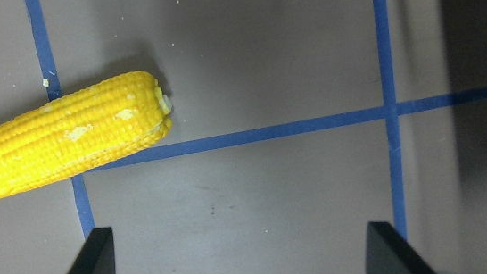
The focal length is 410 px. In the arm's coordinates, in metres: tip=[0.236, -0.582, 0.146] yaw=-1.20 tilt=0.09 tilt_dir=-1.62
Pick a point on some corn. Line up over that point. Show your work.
Corn: pixel (96, 126)
Where the gripper would land: (206, 133)
Gap right in the image ~ -0.070 m
Gap up in the image ~ 0.021 m
Image right, in the arm's axes = (cos(yaw), sin(yaw)) = (cos(-1.20), sin(-1.20)) = (0.362, -0.932)
Image up, in the arm's axes = (-sin(yaw), cos(yaw)) = (0.932, 0.362)
Move = gap right * image right + gap up * image up = -0.070 * (0.362, -0.932) + 0.021 * (0.932, 0.362) = (-0.006, 0.073) m
Goal = tip + move = (0.236, -0.582) + (-0.006, 0.073) = (0.230, -0.509) m
Length of the move = sqrt((-0.006)**2 + 0.073**2) = 0.073 m
Lined up before moving (within 0.02 m)? 0.073 >= 0.02, so no
